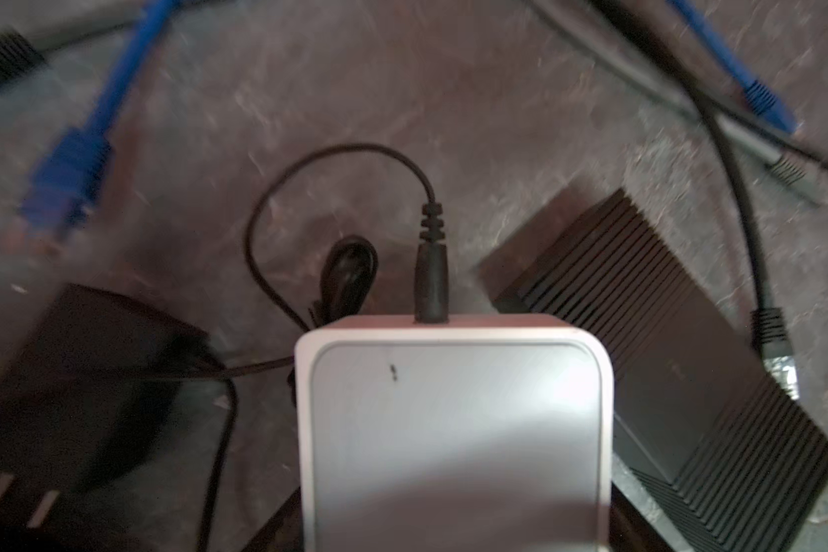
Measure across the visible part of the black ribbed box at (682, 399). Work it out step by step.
Real size ≈ 14.1 cm
Edges: (554, 244), (794, 534)
Size in the image = √((794 - 554)² + (534 - 244)²) = 376 px
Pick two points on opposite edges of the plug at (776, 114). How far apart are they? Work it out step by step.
Real size ≈ 3.7 cm
Edges: (748, 86), (793, 132)
Size in the image = √((793 - 748)² + (132 - 86)²) = 64 px
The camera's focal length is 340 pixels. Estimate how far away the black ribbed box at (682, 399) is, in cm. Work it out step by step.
Depth = focal length × real size / size in the image = 340 × 14.1 / 376 = 12.8 cm
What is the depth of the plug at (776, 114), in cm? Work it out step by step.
Depth = focal length × real size / size in the image = 340 × 3.7 / 64 = 19.7 cm
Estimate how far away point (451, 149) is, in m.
0.160
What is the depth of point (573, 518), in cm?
7.6
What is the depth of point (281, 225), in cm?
14.1
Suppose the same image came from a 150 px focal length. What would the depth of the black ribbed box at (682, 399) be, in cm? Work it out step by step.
Depth = focal length × real size / size in the image = 150 × 14.1 / 376 = 5.6 cm
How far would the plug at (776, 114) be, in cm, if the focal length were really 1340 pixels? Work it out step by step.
Depth = focal length × real size / size in the image = 1340 × 3.7 / 64 = 77.5 cm
